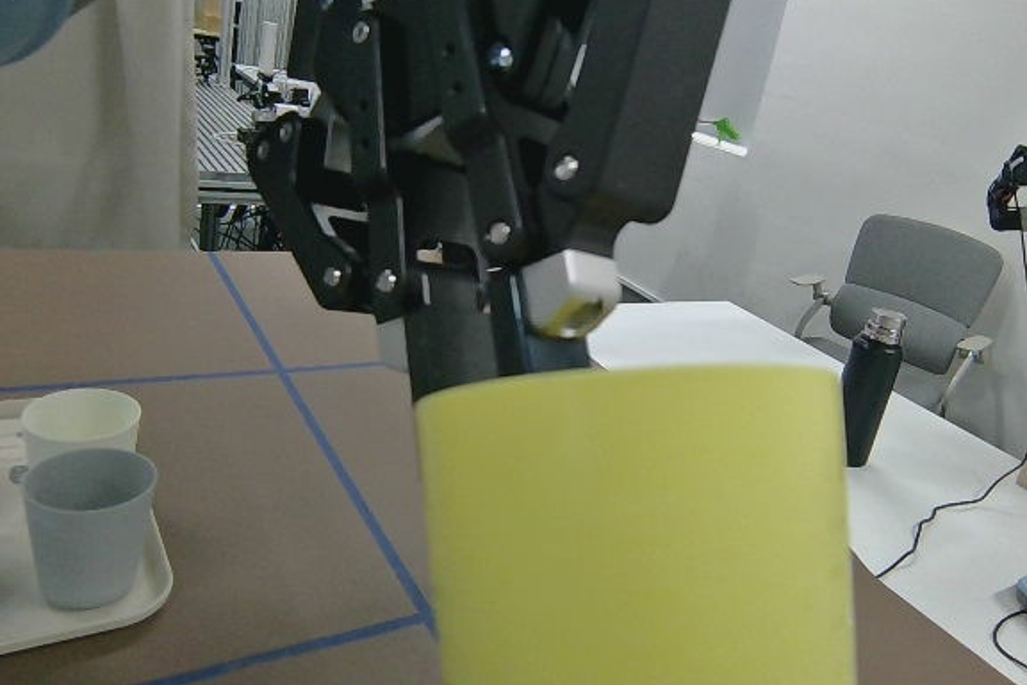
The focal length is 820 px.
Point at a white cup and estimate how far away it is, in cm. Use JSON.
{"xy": [73, 420], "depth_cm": 61.7}
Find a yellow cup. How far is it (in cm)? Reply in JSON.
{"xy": [639, 528], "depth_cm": 10.6}
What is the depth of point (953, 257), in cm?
256.4
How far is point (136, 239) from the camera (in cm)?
167.7
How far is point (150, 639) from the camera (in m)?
0.527
